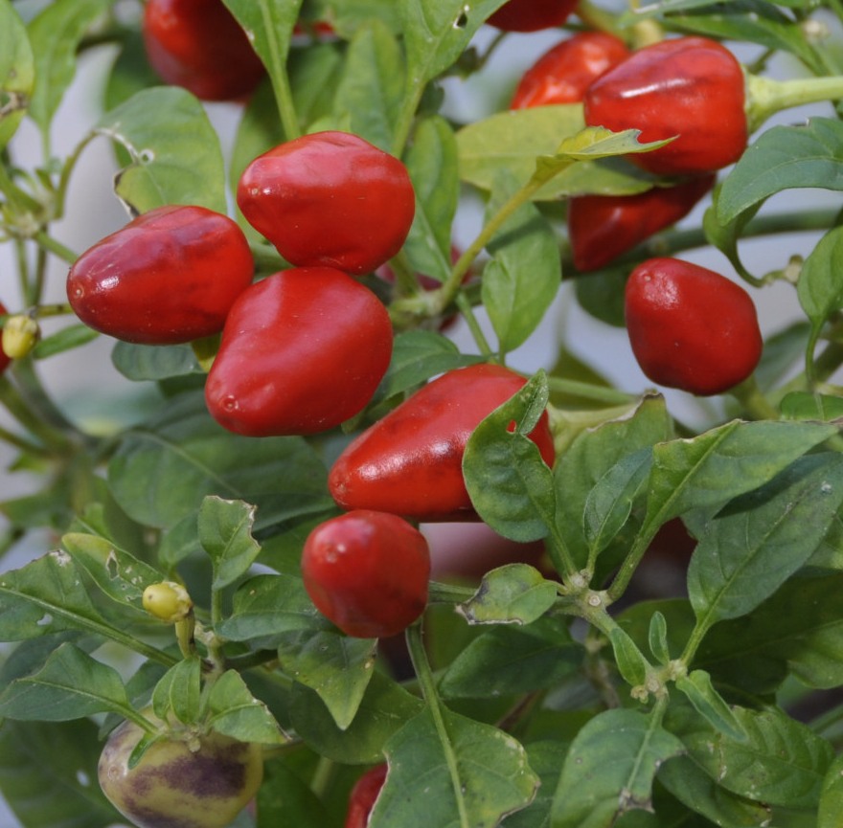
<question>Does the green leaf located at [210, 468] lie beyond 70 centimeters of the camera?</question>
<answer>No</answer>
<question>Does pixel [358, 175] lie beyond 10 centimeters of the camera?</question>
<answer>Yes</answer>
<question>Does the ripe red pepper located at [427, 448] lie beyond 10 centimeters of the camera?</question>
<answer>Yes</answer>
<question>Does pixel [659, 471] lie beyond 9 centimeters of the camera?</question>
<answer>Yes</answer>
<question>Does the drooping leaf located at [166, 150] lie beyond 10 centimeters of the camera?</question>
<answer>Yes</answer>
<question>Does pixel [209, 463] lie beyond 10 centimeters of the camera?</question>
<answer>Yes</answer>
